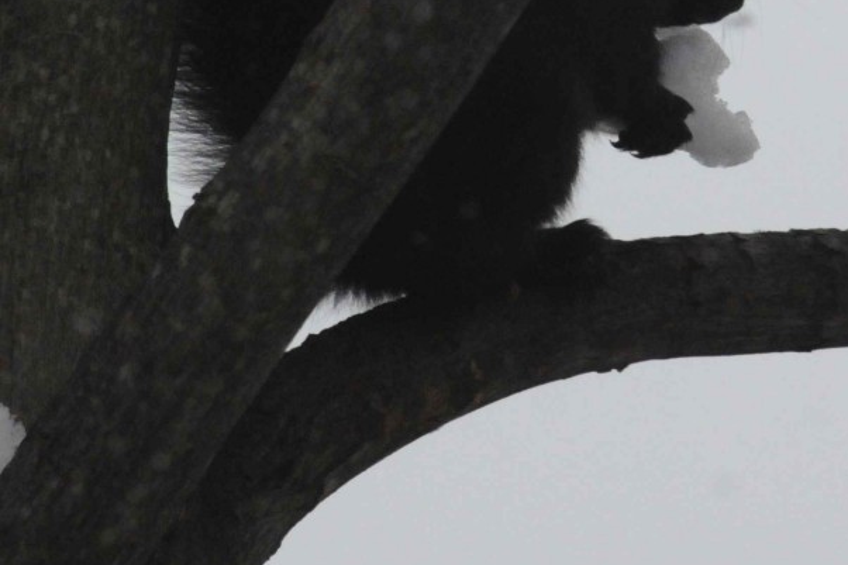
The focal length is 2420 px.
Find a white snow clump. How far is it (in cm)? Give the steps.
Location: (700, 90)
Endpoints: (675, 27), (733, 166)
Apparent size = √((733 − 675)² + (166 − 27)²) = 151 px
True size ≈ 6.4 cm
Depth = focal length × true size / apparent size = 2420 × 6.4 / 151 = 102.6 cm
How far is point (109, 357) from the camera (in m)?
0.636
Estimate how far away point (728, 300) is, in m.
0.780
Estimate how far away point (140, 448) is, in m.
0.634
